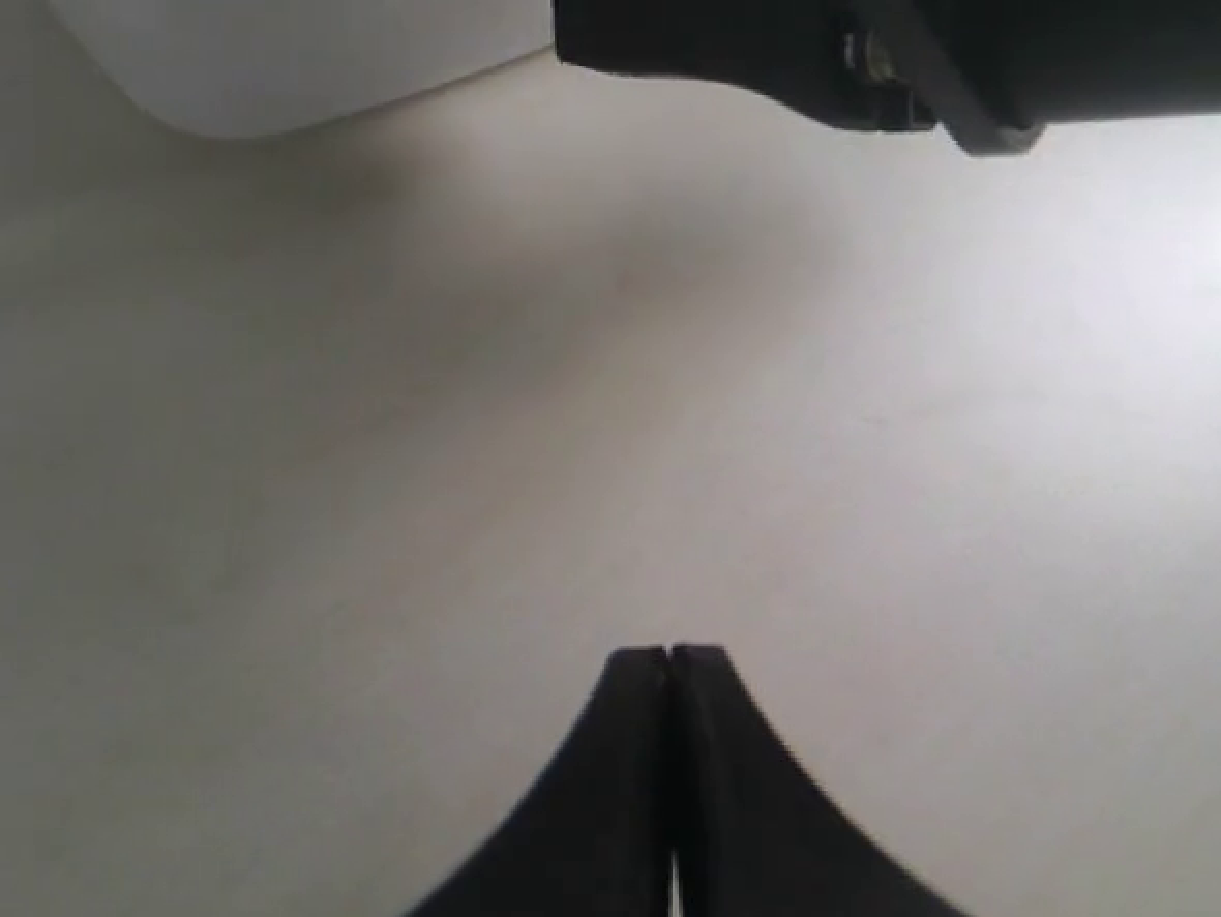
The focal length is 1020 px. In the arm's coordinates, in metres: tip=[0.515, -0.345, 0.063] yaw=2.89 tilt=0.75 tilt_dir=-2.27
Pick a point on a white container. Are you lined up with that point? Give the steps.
White container: pixel (214, 67)
Going straight down, the gripper lands at: (506, 741)
Gap right in the picture ≈ -0.066 m
Gap up in the picture ≈ 0.127 m
Picture right, in the arm's axes = (cos(yaw), sin(yaw)) = (cos(2.89), sin(2.89)) = (-0.969, 0.249)
Picture up, in the arm's axes = (-sin(yaw), cos(yaw)) = (-0.249, -0.969)
Move = gap right × picture right + gap up × picture up = -0.066 × (-0.969, 0.249) + 0.127 × (-0.249, -0.969) = (0.032, -0.139) m
Goal = tip + move = (0.515, -0.345) + (0.032, -0.139) = (0.547, -0.484) m
Distance to move = √(0.032² + (-0.139)²) = 0.143 m
Lined up (within 0.02 m)? 0.143 ≥ 0.02, so no
